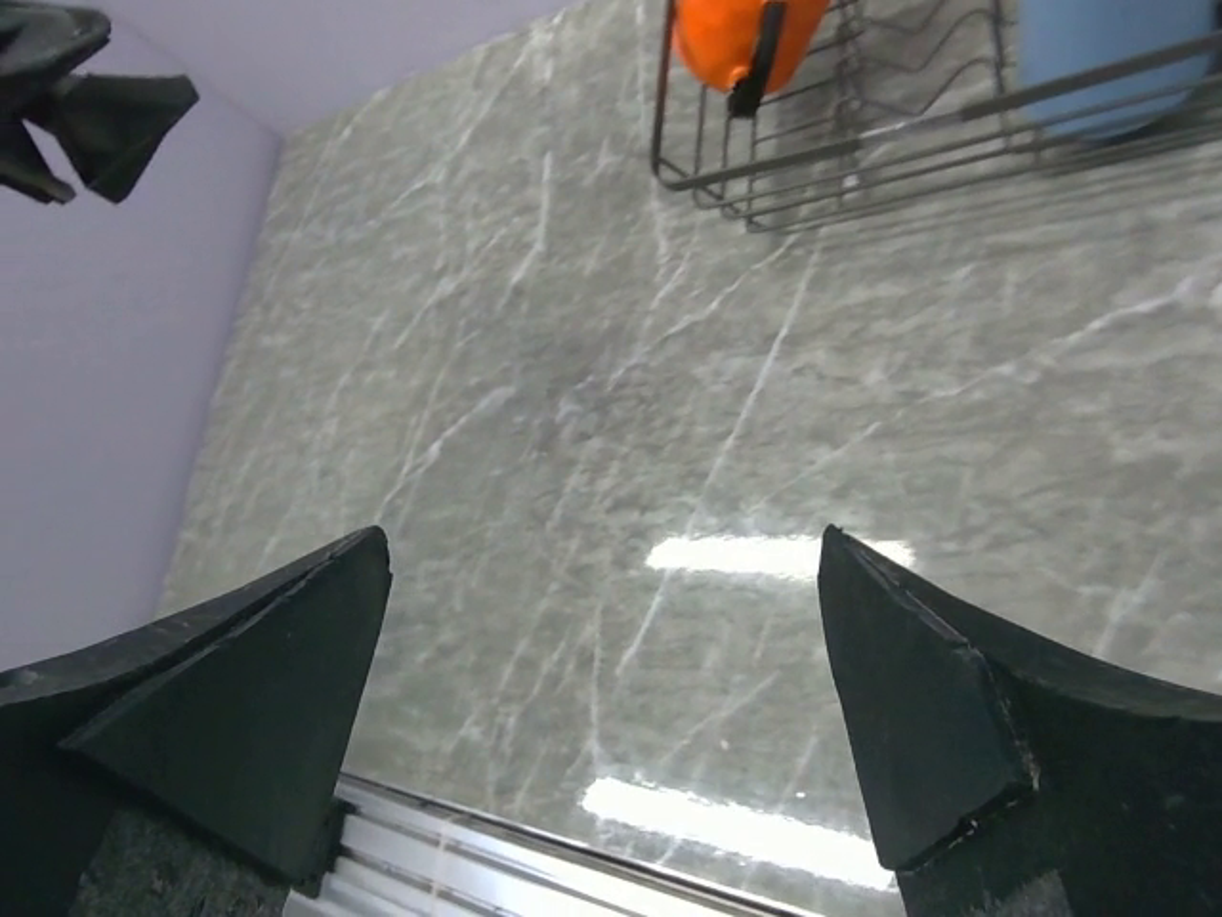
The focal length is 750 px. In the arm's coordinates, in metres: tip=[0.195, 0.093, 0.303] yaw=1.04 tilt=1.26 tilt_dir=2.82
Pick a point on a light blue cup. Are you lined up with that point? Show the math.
Light blue cup: pixel (1066, 37)
Spot straight below the gripper: (939, 646)
Offset right in the picture ≈ 0.108 m
Offset up in the picture ≈ 0.262 m
Picture right, in the arm's axes = (cos(yaw), sin(yaw)) = (cos(1.04), sin(1.04)) = (0.506, 0.862)
Picture up, in the arm's axes = (-sin(yaw), cos(yaw)) = (-0.862, 0.506)
Move = offset right · picture right + offset up · picture up = 0.108 · (0.506, 0.862) + 0.262 · (-0.862, 0.506) = (-0.171, 0.226) m
Goal = tip + move = (0.195, 0.093) + (-0.171, 0.226) = (0.024, 0.319) m
Length of the move = √((-0.171)² + 0.226²) = 0.283 m
Lined up (within 0.02 m)? 0.283 ≥ 0.02, so no
